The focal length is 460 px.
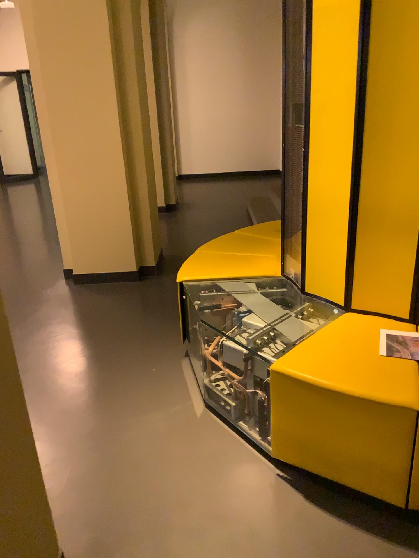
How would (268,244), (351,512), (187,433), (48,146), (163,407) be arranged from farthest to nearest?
(48,146) > (268,244) > (163,407) > (187,433) > (351,512)

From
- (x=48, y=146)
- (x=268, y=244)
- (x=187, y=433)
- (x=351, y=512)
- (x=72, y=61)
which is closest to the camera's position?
(x=351, y=512)

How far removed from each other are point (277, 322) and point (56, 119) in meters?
2.55

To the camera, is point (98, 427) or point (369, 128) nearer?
point (369, 128)

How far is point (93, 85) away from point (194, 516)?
3.00m

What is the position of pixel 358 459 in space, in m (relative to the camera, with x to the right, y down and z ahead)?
(0.52, 0.65, 1.62)

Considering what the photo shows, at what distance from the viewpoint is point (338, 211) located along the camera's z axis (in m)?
2.01

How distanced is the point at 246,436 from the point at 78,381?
1.02 metres

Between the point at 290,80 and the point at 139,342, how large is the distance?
69.5 inches

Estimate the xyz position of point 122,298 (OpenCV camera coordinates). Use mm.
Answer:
(-678, 202, 3635)

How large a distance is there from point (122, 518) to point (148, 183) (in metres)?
3.08

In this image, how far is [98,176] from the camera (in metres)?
3.68

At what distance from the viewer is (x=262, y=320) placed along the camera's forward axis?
84.1 inches

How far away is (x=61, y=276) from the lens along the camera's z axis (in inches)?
162

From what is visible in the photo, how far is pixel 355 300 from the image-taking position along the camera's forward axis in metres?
2.11

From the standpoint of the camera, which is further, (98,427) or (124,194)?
(124,194)

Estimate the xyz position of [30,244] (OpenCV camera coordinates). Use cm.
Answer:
(-188, -30, 488)

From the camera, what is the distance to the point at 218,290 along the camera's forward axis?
8.32ft

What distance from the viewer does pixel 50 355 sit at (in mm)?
2840

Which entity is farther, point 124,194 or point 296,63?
point 124,194

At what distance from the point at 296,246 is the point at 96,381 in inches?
51.9

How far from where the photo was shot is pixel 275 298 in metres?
2.33

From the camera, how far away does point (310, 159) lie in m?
2.09
